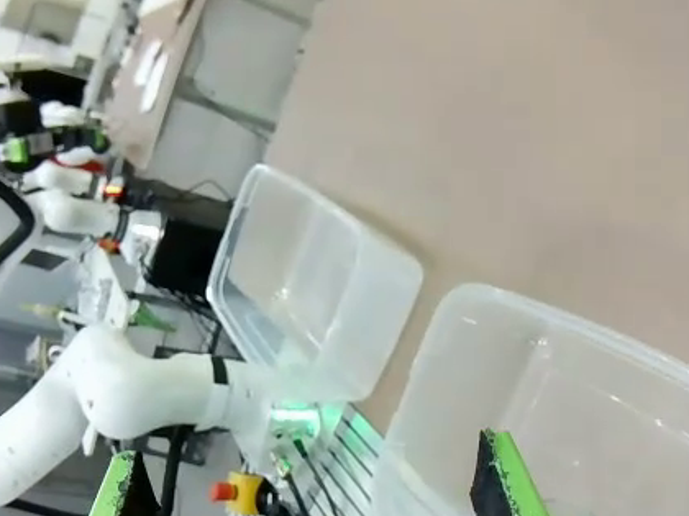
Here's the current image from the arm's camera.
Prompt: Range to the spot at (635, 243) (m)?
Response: 0.431 m

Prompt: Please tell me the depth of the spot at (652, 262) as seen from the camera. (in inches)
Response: 16.3 in

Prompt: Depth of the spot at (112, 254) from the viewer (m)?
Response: 2.166 m

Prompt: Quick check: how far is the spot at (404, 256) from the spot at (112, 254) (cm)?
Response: 179.7 cm

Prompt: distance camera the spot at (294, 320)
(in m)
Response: 0.825 m

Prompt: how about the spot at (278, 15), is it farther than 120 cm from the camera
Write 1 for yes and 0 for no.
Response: 1

